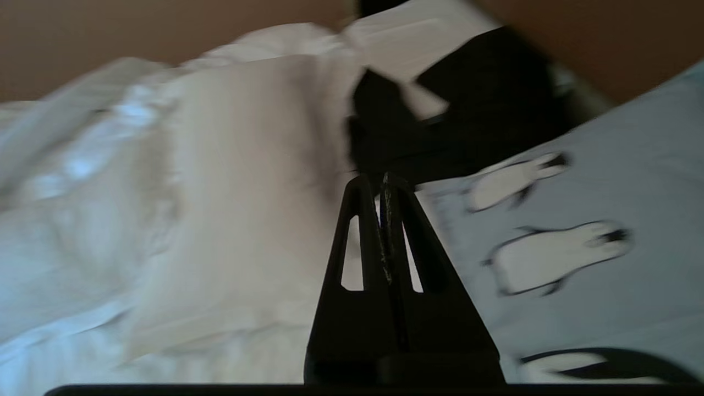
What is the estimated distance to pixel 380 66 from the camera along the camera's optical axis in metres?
1.053

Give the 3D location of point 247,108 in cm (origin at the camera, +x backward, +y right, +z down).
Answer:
(-81.5, -24.1, -20.8)

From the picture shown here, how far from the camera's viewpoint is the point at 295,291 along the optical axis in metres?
0.616

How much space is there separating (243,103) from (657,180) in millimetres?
765

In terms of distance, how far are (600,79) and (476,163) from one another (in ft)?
0.951

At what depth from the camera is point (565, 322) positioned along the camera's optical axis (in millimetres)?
284

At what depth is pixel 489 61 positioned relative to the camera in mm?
877

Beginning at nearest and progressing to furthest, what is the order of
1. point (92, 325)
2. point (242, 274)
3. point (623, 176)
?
point (623, 176)
point (242, 274)
point (92, 325)

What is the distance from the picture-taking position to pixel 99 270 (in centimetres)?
72.0

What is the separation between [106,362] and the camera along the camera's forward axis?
70.2cm

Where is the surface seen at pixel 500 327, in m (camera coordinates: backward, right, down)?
(-0.305, 0.127, 0.110)

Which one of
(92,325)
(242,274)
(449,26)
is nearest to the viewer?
(242,274)

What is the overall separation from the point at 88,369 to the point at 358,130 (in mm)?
756

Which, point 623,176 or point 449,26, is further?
point 449,26

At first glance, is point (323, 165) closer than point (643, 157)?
No

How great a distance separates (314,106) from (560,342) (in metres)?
0.778

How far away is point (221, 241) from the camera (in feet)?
2.047

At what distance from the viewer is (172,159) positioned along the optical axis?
77.5 centimetres

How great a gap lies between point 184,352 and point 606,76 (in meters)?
0.951

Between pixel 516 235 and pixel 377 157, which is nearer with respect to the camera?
pixel 516 235

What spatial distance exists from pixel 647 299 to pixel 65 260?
3.103ft

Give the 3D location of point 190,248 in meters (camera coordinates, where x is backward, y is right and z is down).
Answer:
(-0.622, -0.283, 0.086)

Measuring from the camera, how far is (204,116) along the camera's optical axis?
2.714ft
